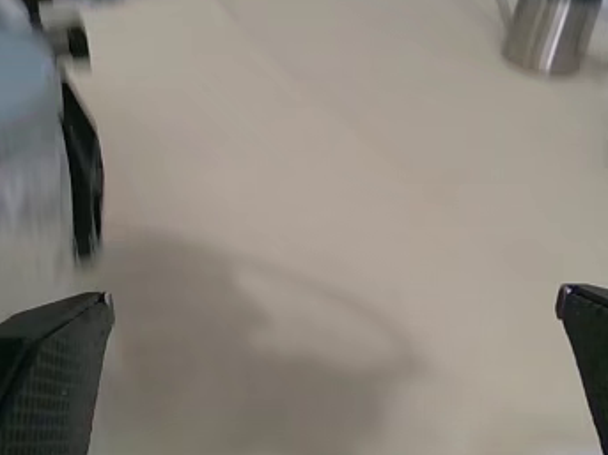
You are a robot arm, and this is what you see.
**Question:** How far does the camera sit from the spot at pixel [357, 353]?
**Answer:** 324 mm.

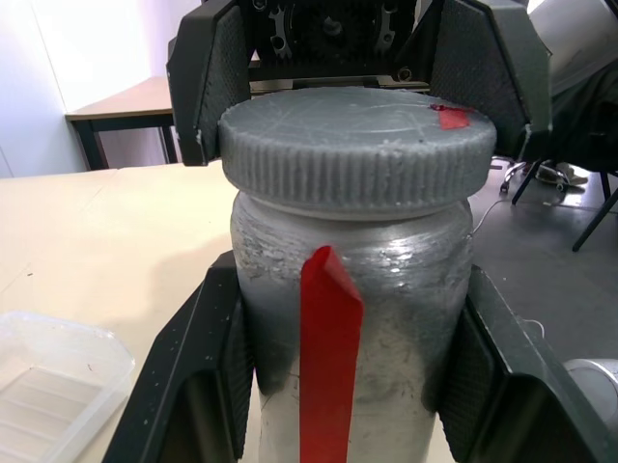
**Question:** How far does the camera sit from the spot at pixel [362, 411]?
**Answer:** 69 mm.

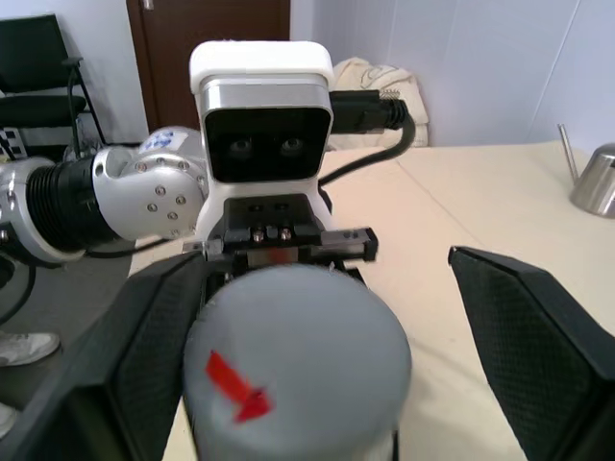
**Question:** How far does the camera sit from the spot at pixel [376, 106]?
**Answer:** 150 mm.

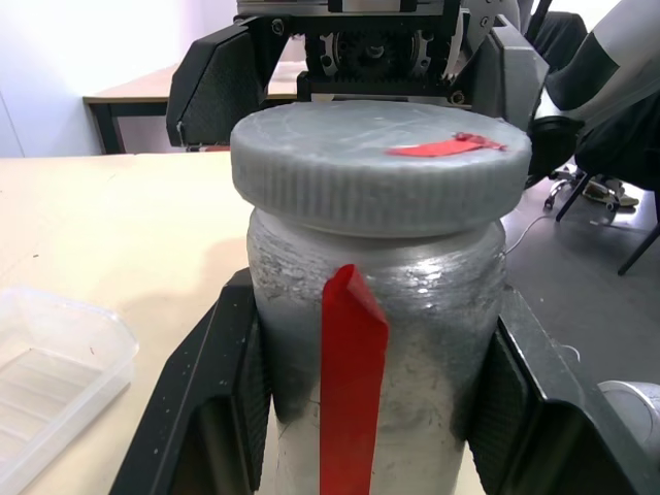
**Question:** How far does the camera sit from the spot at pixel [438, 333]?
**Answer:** 61 mm.

